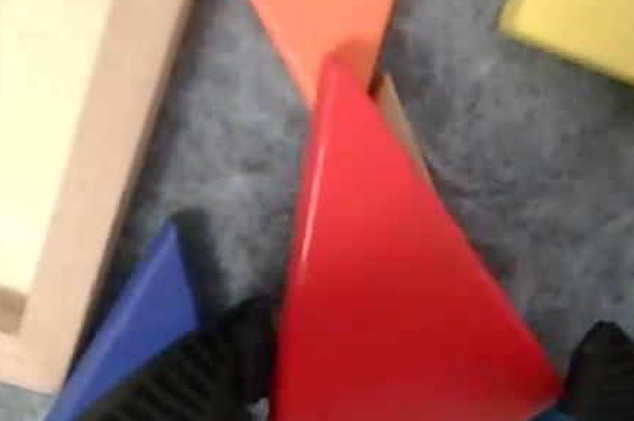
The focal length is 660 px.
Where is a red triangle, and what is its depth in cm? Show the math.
Pixel: (410, 366)
Endpoints: (284, 309), (540, 347)
Apparent size = sqrt((540 - 284)**2 + (347 - 309)**2) = 259 px
Actual size ~ 4.5 cm
Distance = focal length * actual size / apparent size = 660 * 4.5 / 259 = 11.5 cm
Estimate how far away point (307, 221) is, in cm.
10.0
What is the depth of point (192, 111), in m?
0.117
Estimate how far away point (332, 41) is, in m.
0.107
